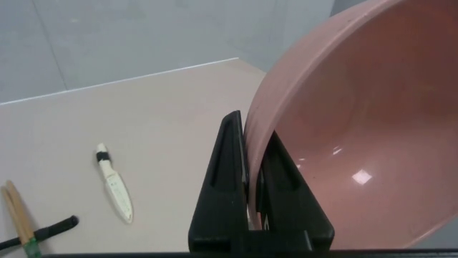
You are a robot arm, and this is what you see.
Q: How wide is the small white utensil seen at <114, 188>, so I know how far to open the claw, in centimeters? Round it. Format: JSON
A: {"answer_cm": 3}
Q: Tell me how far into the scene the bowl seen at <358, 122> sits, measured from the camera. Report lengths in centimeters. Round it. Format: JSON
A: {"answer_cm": 15}
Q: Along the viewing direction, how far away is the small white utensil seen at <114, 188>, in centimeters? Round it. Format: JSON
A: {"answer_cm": 40}
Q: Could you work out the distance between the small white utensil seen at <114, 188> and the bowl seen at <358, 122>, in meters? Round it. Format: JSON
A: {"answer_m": 0.39}
